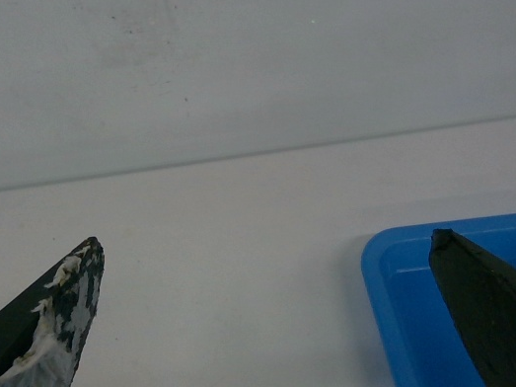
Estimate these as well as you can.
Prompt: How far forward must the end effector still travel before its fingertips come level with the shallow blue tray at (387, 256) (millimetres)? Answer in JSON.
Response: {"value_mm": 145}

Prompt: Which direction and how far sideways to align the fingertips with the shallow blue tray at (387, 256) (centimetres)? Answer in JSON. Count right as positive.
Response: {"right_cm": 10.7}

